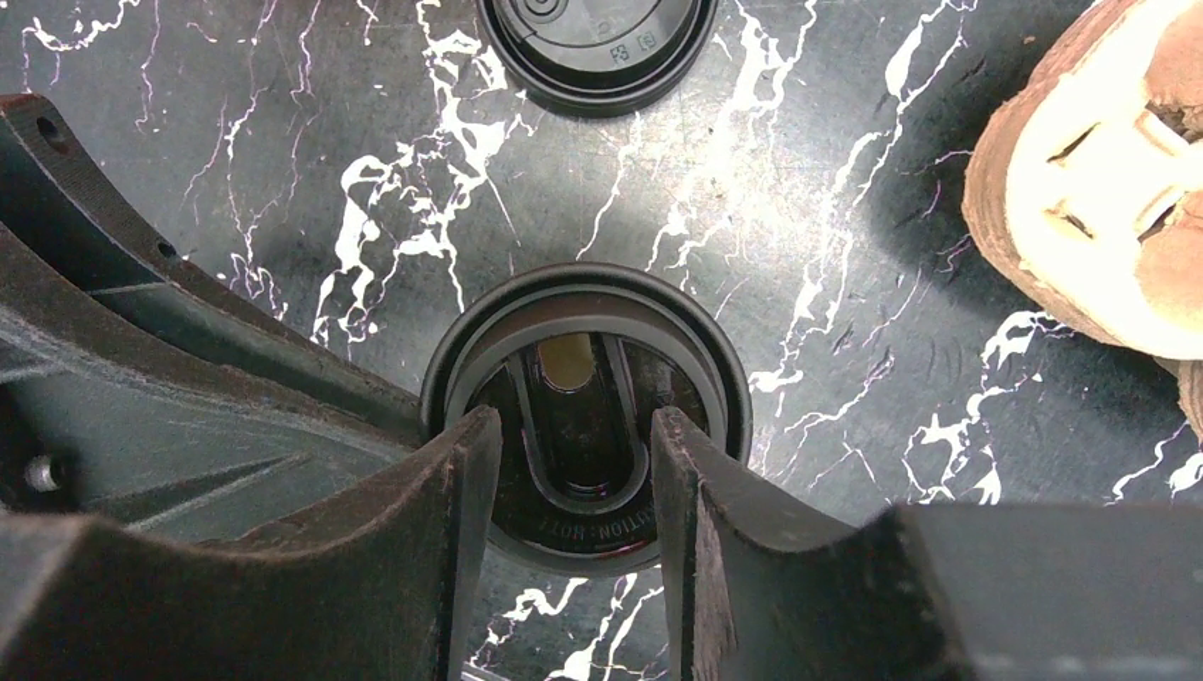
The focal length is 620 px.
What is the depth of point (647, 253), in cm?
26.5
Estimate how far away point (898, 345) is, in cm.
26.8
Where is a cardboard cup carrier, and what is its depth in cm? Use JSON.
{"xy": [1091, 185], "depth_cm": 22.1}
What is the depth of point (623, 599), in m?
0.30
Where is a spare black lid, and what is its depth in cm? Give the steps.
Pixel: (596, 43)
Edges: (501, 58), (695, 58)
Size in pixels = 695 - 501 = 194 px
True size ~ 7.1 cm
Distance from the camera = focal length * true size / size in pixels = 620 * 7.1 / 194 = 22.7 cm
